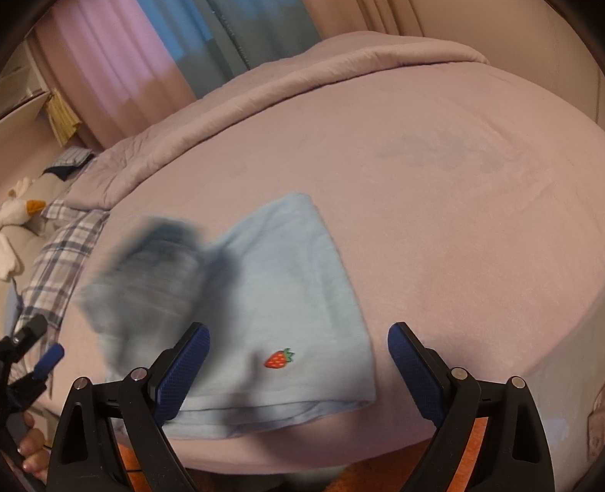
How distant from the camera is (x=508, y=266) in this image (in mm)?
129

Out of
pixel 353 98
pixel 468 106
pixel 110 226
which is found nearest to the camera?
pixel 468 106

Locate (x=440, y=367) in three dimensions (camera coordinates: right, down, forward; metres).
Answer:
(0.050, 0.043, 0.069)

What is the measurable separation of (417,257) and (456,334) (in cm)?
6.5

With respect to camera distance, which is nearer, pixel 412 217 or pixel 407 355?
pixel 407 355

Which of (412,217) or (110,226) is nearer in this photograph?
(412,217)

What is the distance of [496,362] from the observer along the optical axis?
96mm

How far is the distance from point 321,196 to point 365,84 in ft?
1.458

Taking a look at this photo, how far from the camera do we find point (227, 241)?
23.3cm

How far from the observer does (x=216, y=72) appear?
1.072m

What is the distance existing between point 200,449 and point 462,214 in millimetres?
288

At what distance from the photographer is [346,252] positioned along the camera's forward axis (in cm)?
19.3

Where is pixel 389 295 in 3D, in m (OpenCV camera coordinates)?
(0.059, 0.033, 0.155)

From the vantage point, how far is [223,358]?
0.158 m

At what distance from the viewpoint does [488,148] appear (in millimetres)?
219

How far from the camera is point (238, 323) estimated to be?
17.6cm

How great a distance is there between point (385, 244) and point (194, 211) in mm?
311

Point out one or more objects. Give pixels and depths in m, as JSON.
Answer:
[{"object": "pants", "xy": [263, 302], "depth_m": 0.181}]
